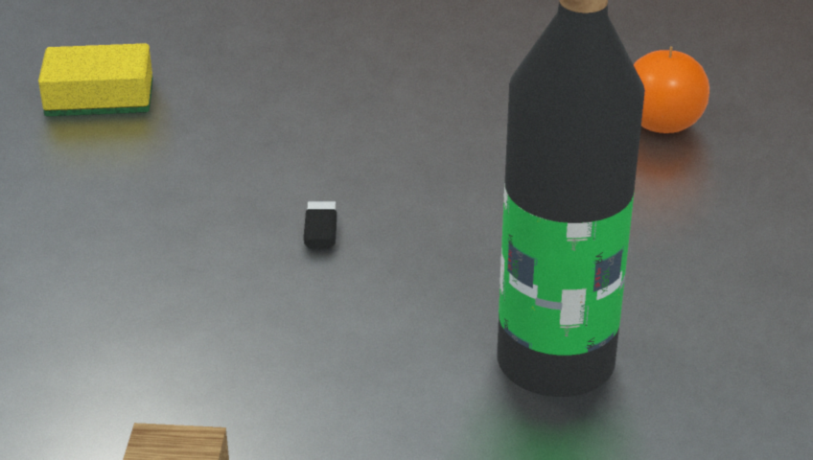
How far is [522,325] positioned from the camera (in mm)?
1059

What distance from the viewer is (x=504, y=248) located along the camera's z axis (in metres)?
1.05

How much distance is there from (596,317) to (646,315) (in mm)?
122

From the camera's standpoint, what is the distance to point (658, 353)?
1.12m

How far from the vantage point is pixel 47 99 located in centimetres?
137.6

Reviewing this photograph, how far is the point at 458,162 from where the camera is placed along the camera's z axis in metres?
1.33

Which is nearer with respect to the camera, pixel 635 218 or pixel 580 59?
pixel 580 59

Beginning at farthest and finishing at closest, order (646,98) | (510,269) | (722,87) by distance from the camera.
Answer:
(722,87) → (646,98) → (510,269)

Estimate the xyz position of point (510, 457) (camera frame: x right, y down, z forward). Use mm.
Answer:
(71, 156, 1035)

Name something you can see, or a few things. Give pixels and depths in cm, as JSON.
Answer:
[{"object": "plug", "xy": [320, 225], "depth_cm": 122.9}]

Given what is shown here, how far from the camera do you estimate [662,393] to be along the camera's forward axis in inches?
42.78

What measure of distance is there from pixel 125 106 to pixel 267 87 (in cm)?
13.5

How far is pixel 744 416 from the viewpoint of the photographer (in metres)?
1.07

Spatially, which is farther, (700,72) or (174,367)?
(700,72)

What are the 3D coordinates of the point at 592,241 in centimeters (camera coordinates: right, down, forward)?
(12.3, 0.8, 100.3)

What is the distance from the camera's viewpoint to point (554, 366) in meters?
1.07

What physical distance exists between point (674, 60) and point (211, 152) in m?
0.42

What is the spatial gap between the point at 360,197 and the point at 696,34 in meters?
0.43
